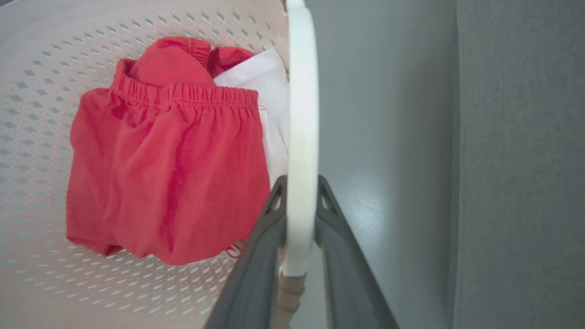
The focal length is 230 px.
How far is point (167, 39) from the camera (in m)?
0.18
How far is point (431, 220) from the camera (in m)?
0.20
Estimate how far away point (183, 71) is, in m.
0.17
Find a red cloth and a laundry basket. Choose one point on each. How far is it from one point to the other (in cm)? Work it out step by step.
Red cloth: at (169, 185), depth ≈ 16.1 cm
Laundry basket: at (78, 56), depth ≈ 20.0 cm
Gap across the image ≈ 16.3 cm
Depth gap = 20.0 − 16.1 = 3.9 cm
Straight-line distance = √(gap across the image² + depth gap²) = √(16.3² + 3.9²) = 16.8 cm
